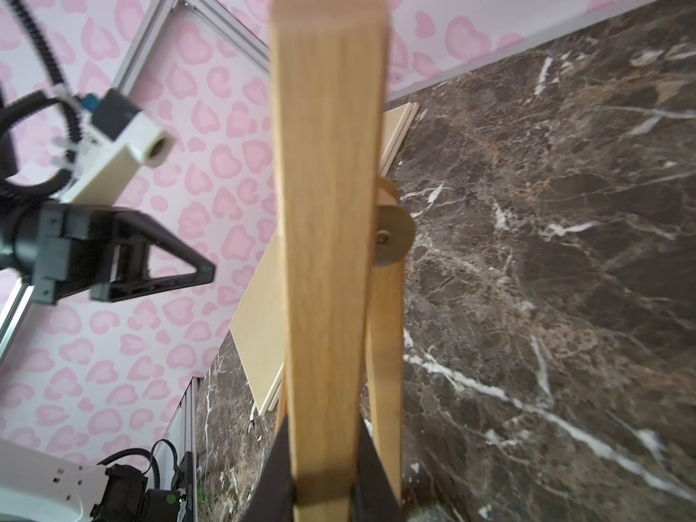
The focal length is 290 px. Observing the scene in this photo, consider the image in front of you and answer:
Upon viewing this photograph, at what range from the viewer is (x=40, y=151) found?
50.4 centimetres

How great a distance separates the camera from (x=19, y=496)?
30.1 centimetres

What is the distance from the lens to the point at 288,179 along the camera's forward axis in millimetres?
36

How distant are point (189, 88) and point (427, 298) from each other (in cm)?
64.4

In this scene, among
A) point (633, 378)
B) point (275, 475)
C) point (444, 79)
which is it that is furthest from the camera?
point (444, 79)

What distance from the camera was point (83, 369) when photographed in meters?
0.618

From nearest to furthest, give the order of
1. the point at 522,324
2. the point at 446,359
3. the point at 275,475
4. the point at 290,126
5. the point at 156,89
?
the point at 290,126 → the point at 275,475 → the point at 522,324 → the point at 446,359 → the point at 156,89

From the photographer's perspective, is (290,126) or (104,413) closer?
(290,126)

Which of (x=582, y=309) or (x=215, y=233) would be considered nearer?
(x=582, y=309)

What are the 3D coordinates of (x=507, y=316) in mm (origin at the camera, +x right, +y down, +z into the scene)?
(112, 37, 221)

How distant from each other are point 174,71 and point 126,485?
711 mm

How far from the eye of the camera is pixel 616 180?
0.207 m

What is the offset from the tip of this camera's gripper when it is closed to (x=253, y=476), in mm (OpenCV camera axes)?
(-115, 210, 274)

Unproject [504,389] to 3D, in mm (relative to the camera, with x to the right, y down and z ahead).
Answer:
(101, 79, 203)

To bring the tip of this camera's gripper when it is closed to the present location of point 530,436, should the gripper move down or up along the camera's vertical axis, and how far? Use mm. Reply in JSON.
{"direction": "down", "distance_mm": 45}

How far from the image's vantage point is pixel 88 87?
516 mm

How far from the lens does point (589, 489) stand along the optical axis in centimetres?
15.8

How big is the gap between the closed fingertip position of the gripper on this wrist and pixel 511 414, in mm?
154

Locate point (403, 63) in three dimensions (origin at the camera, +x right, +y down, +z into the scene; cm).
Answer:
(8.5, -28.9, 47.2)

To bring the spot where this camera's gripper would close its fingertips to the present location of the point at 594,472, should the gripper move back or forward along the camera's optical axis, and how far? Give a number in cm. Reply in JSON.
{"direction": "forward", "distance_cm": 6.5}

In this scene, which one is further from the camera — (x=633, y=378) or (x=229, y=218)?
(x=229, y=218)

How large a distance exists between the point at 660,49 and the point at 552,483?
0.888ft

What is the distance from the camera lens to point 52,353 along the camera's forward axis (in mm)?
582

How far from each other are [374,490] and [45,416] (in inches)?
36.65

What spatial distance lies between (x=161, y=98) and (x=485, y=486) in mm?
761

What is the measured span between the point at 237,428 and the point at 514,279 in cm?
44.3

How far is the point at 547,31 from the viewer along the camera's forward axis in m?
0.310
